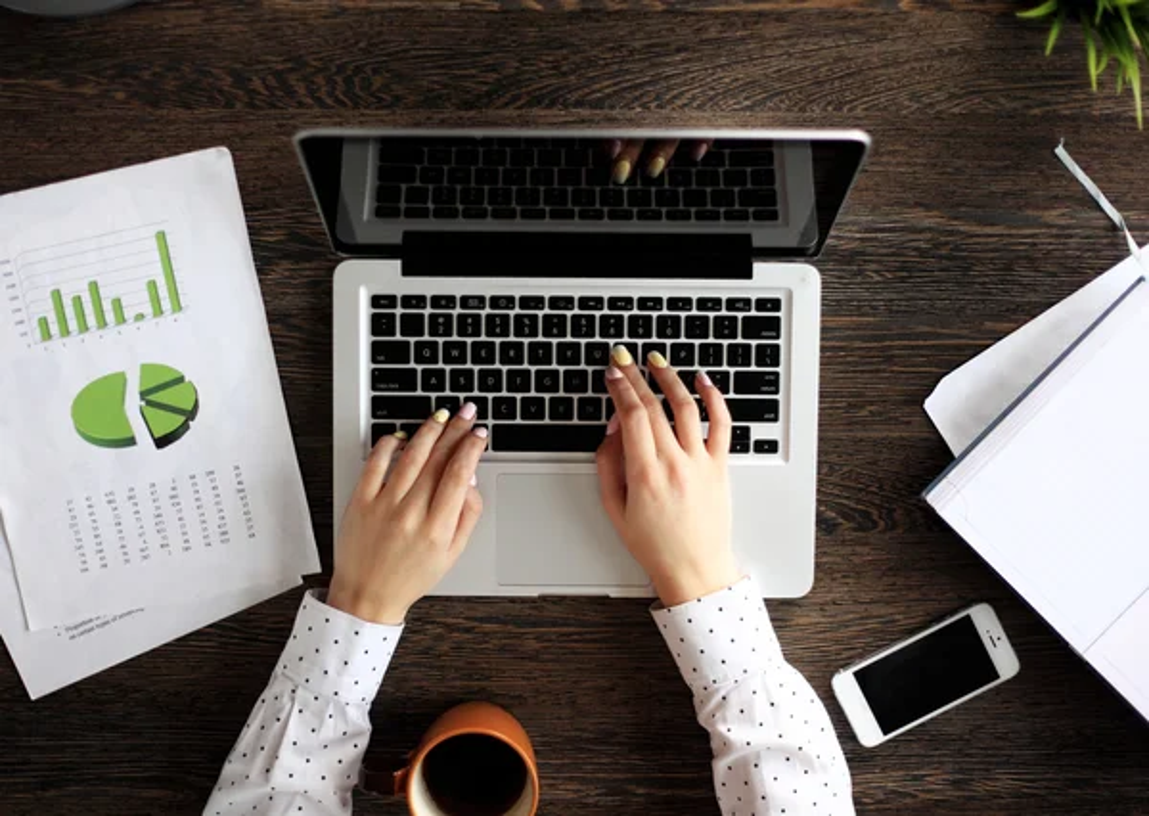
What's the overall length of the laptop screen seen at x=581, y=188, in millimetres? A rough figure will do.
333mm or so.
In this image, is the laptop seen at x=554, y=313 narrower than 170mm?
no
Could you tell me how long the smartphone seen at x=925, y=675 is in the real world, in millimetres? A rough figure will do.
Maybe 120mm.
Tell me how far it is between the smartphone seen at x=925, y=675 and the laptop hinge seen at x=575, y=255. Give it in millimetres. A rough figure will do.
About 372mm apart.
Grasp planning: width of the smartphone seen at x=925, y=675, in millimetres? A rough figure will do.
Approximately 54mm.
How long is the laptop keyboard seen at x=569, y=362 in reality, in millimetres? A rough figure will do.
My estimate is 276mm.
